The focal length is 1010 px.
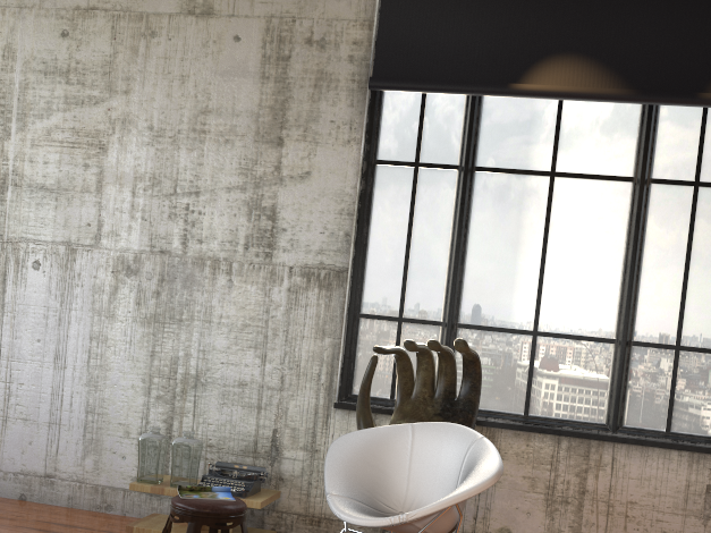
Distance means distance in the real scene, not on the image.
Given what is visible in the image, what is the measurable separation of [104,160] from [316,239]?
1638 mm

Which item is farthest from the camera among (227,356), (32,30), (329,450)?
(32,30)

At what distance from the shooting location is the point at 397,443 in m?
5.45

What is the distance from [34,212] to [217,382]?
1.82m

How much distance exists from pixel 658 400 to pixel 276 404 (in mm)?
2493

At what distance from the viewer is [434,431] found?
543 centimetres

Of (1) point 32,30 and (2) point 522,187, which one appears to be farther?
(1) point 32,30

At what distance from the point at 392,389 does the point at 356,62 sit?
218 cm

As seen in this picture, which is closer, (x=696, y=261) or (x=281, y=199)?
(x=696, y=261)

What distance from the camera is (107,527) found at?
649cm

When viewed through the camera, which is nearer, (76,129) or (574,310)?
(574,310)

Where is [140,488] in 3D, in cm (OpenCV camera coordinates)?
(-137, 140, 625)

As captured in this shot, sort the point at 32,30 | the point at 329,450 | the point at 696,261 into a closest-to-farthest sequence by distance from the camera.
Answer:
the point at 329,450 < the point at 696,261 < the point at 32,30

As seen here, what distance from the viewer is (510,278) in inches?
261

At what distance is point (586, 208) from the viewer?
6.57 meters

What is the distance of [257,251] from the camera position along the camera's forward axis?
6858mm

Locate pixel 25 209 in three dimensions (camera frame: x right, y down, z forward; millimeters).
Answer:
(-2364, -408, 7205)

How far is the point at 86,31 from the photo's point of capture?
7204mm

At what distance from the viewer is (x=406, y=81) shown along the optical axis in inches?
261

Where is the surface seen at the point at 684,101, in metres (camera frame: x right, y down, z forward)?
(1.99, -0.99, 6.28)

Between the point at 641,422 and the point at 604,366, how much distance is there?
420mm

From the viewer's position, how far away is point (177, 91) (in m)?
7.05

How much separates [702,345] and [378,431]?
228 cm
